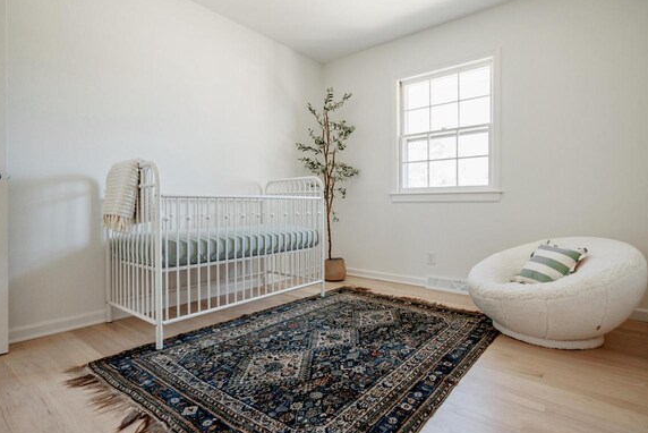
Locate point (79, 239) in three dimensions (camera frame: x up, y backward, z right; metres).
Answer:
(-0.14, -2.28, -1.53)

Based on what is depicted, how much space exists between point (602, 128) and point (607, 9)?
0.81 meters

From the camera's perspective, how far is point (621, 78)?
7.41ft

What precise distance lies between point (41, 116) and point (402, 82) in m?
2.86

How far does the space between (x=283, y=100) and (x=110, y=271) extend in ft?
7.26

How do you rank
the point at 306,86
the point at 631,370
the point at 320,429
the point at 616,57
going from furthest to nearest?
the point at 306,86, the point at 616,57, the point at 631,370, the point at 320,429

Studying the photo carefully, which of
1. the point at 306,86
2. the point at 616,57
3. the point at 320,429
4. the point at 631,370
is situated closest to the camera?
the point at 320,429

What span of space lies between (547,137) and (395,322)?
1.79 meters

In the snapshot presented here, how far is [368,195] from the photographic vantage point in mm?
3624

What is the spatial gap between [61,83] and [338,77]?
2.55 m

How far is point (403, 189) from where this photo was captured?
3.39 m

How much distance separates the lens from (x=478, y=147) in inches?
116

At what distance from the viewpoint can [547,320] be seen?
5.65ft

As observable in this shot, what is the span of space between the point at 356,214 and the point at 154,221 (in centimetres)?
221

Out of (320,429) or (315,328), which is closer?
(320,429)

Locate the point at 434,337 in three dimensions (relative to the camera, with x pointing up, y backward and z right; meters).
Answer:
(-0.68, -1.96, 0.63)

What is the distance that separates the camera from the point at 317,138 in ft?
12.2

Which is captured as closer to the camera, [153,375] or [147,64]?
[153,375]

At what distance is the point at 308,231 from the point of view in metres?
2.86

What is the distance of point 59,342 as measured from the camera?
79.8 inches

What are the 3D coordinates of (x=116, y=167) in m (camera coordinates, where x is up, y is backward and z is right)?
(0.30, -2.16, -1.25)

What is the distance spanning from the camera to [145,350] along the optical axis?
1.86m

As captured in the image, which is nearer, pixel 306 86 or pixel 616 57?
pixel 616 57
